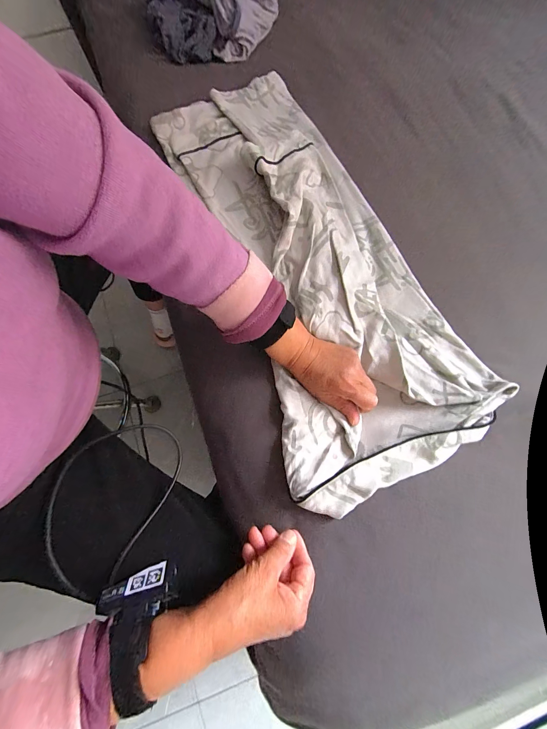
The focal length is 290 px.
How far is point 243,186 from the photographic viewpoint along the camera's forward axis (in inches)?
18.26

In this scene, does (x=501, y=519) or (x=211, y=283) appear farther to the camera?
(x=501, y=519)

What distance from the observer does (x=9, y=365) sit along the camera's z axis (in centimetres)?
21.7

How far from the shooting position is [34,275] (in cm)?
23.0

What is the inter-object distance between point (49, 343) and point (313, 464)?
294 mm

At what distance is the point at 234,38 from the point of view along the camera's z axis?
21.10 inches

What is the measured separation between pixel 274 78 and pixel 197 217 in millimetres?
487

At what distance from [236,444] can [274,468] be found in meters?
0.061

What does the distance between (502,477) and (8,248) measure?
52.4cm

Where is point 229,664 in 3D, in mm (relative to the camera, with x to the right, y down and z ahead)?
(-110, 746, 725)

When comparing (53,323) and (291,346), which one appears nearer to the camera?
(53,323)

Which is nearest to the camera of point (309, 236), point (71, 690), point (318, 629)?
point (71, 690)

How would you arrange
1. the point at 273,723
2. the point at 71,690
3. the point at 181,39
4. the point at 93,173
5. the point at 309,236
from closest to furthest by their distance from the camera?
the point at 93,173 < the point at 71,690 < the point at 309,236 < the point at 181,39 < the point at 273,723

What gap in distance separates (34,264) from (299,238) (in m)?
0.323

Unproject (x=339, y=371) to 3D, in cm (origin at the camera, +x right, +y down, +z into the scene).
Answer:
(7.9, 0.8, 34.9)

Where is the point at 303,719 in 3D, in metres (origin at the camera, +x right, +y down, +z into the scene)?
(0.034, 0.398, 0.327)

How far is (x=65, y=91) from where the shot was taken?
0.177 m

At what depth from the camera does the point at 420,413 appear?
14.40 inches

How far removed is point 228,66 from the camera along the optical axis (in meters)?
0.562

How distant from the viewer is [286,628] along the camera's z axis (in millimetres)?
260

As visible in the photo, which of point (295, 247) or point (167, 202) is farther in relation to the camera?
point (295, 247)

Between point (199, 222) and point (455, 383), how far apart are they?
0.346 meters

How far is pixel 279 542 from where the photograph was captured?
1.029 feet
